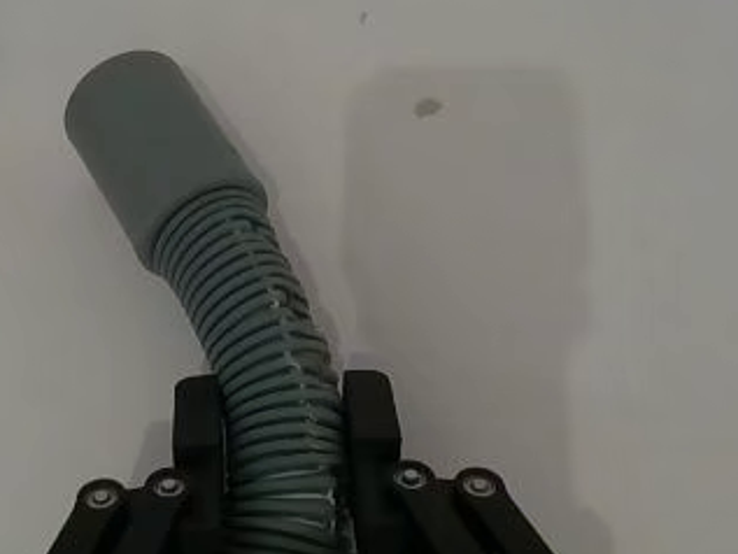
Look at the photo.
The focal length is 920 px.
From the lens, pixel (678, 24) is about 18.6 cm away.
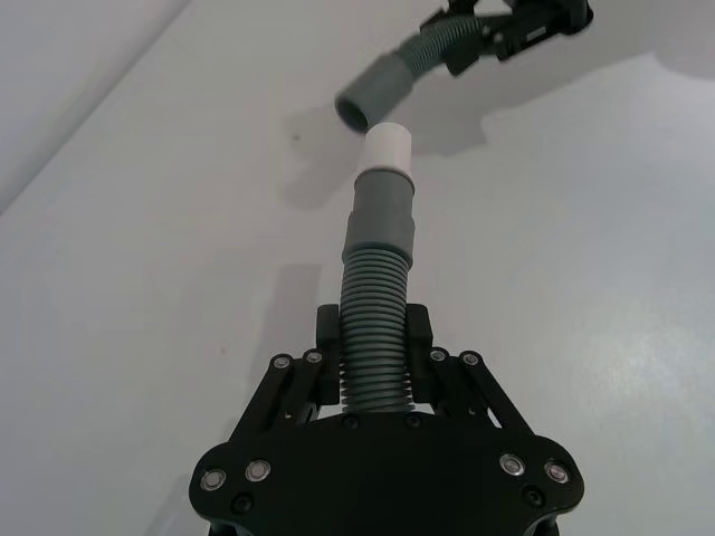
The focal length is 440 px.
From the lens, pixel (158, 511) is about 17.5 cm away.
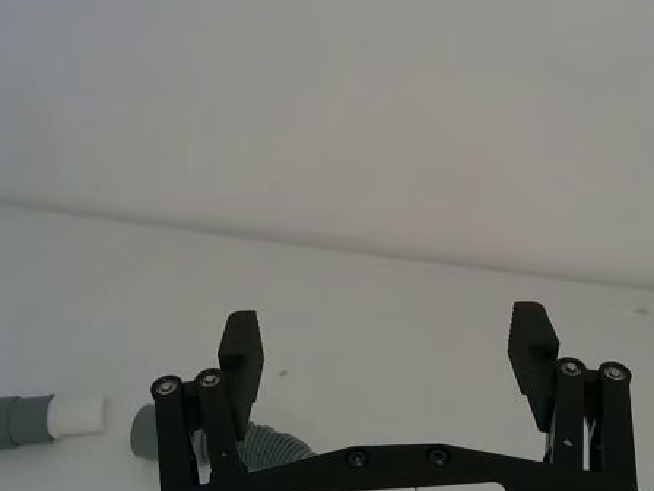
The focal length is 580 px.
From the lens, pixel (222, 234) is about 50.6 cm away.
